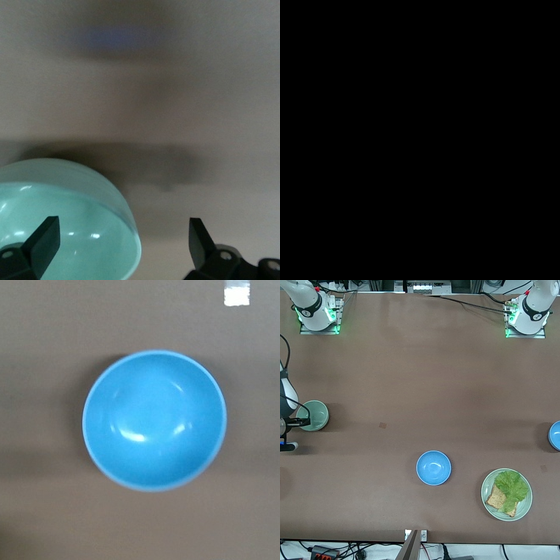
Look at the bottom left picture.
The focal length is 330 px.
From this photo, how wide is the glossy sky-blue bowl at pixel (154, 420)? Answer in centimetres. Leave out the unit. 13.6
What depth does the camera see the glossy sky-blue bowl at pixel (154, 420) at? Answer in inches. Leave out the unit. 13.8
